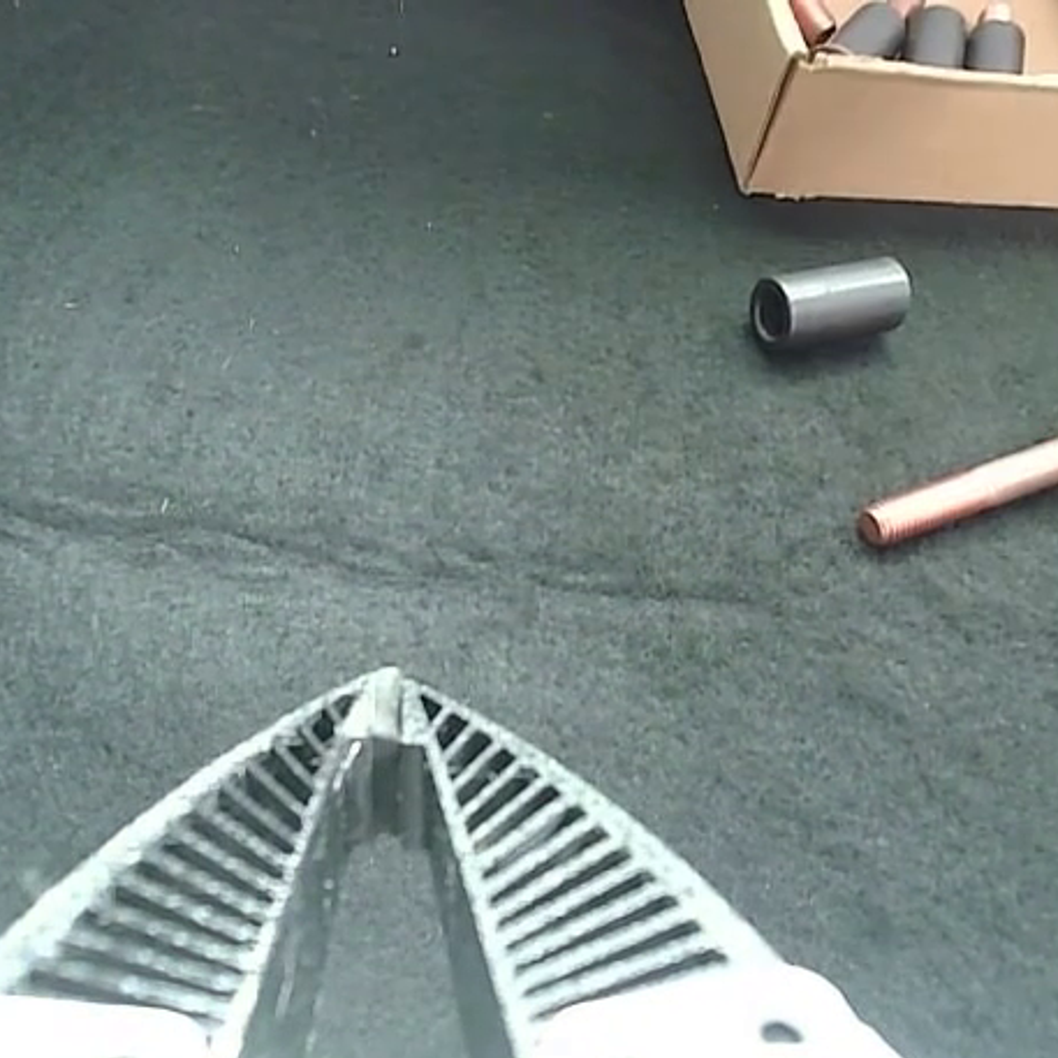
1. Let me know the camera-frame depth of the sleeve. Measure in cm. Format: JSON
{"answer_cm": 23.5}
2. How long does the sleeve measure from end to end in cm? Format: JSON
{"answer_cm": 3.6}
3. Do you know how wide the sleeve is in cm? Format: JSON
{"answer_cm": 1.8}
